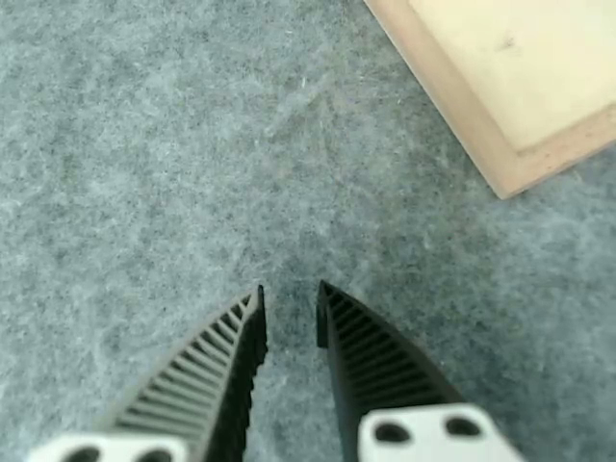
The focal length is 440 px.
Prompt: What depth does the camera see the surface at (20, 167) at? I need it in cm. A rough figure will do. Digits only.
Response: 15

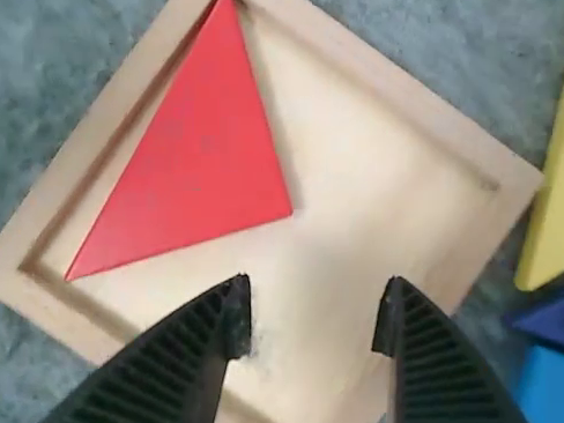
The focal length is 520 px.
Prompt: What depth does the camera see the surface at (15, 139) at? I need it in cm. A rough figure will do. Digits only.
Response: 16

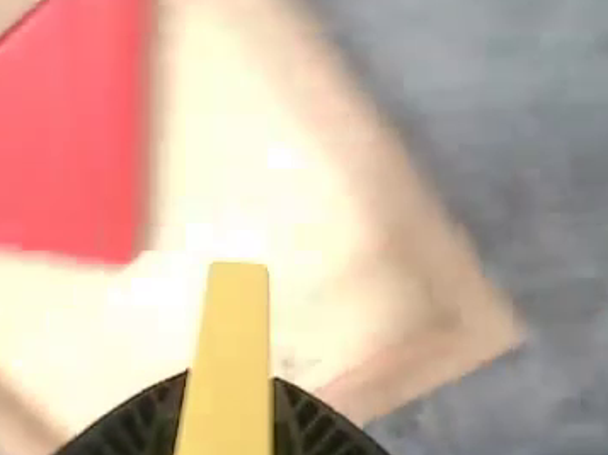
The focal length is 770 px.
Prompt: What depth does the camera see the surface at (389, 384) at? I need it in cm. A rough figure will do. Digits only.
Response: 18

